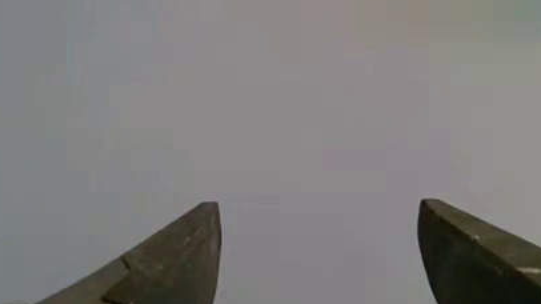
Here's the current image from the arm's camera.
Range to the point at (28, 298)? A rough figure will do. -> 15 cm
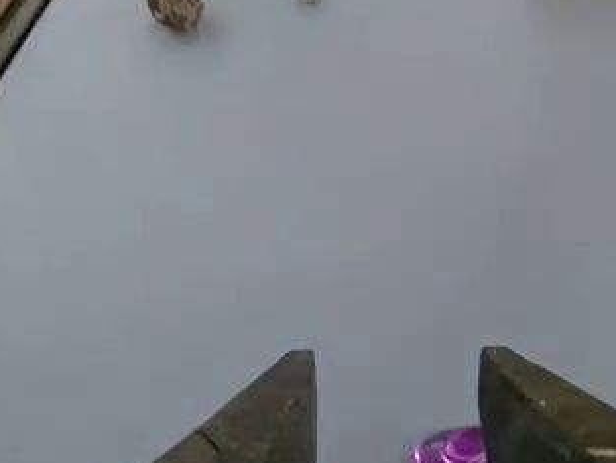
Range to the point at (457, 113)? A rough figure will do. -> 23 cm
